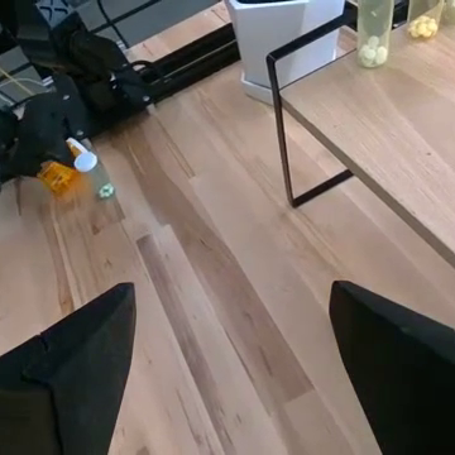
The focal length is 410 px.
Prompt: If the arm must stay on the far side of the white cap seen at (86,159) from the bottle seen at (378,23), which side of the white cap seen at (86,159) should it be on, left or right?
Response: Left.

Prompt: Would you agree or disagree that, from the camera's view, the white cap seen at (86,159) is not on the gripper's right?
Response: Agree.

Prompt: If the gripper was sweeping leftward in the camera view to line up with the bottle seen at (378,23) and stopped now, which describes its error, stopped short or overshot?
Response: Overshot.

